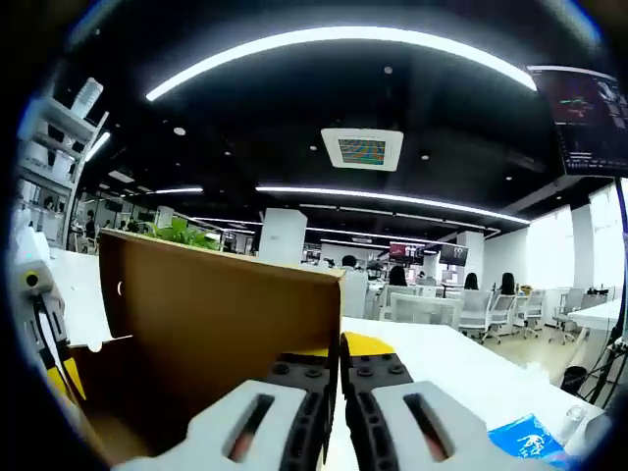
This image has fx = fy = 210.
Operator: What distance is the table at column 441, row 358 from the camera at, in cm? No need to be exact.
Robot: Somewhere near 49 cm.
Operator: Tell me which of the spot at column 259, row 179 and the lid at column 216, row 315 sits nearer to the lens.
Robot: The lid at column 216, row 315.
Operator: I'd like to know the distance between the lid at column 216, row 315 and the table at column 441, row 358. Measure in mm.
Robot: I'd say 636 mm.
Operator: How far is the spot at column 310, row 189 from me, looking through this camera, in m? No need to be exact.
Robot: It's 3.90 m away.
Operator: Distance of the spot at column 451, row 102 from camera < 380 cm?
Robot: Yes
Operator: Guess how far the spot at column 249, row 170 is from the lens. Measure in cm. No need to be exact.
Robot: 353 cm, roughly.
